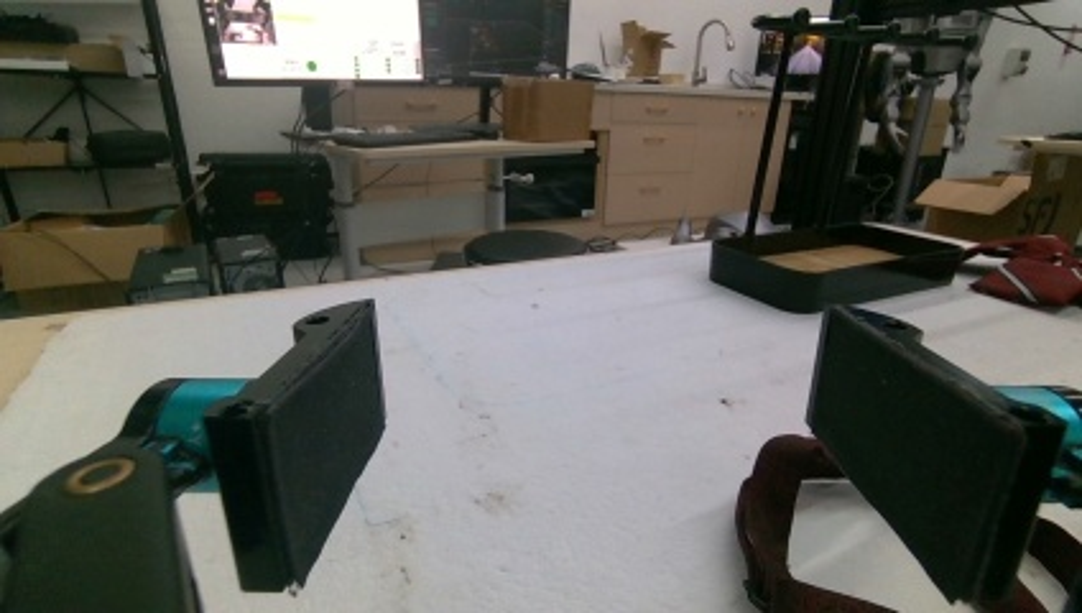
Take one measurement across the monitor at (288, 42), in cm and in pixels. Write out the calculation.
Real span ≈ 57.8 cm
Opposite edges: (207, 42), (419, 42)
Apparent span = 419 - 207 = 212 px
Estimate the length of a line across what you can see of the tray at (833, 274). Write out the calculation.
Real span ≈ 20.1 cm
Opposite edges: (710, 280), (959, 254)
Apparent span = √((959 - 710)² + (280 - 254)²) = 250 px
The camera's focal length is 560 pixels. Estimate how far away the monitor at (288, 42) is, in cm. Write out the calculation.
Depth = focal length × real span / apparent span = 560 × 57.8 / 212 = 152.7 cm
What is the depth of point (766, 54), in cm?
331.8
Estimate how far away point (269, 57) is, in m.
1.43
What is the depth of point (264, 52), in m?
1.42
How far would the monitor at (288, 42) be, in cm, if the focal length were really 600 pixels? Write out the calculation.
Depth = focal length × real span / apparent span = 600 × 57.8 / 212 = 163.6 cm
